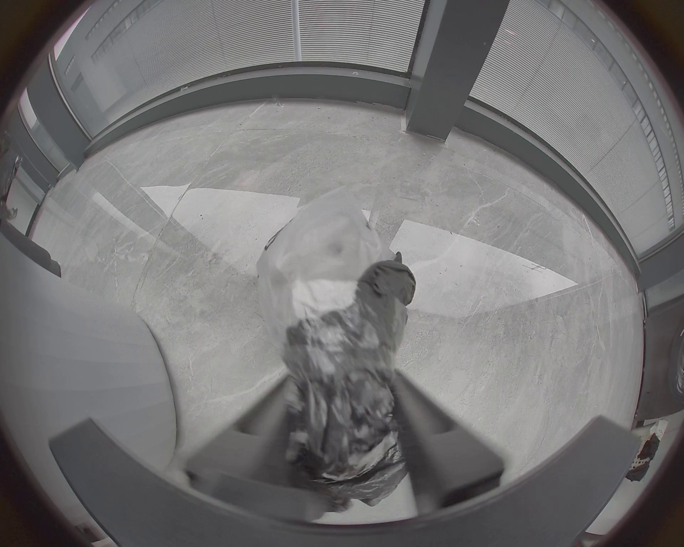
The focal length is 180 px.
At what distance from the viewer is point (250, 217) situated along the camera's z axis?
0.170 metres

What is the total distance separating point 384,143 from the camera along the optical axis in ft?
0.709

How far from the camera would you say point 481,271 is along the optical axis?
0.160 m

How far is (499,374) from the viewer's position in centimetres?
12.7

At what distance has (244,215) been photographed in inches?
6.73

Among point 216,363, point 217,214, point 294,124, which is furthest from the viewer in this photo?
point 294,124

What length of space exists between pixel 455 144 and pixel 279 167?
0.893ft

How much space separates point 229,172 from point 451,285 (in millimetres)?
282

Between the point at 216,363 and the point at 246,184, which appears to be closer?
the point at 216,363

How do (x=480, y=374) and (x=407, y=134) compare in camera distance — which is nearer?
(x=480, y=374)

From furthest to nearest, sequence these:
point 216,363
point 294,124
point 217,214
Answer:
point 294,124 → point 217,214 → point 216,363

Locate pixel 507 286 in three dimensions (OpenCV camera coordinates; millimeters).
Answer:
(177, 14, 155)

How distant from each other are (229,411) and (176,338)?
0.082 meters

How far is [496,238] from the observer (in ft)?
0.571

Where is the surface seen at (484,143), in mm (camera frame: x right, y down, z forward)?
(268, -244, 245)

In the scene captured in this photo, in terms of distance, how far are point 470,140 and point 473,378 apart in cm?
36.7

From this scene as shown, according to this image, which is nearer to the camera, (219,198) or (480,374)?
(480,374)

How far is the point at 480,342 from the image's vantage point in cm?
13.7

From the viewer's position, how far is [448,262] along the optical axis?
161 millimetres

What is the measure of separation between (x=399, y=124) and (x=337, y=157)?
5.69 inches

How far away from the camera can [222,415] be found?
11.1 cm

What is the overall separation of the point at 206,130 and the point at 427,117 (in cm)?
37.0

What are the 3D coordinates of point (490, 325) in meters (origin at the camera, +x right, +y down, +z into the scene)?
(0.142, 0.049, 0.142)
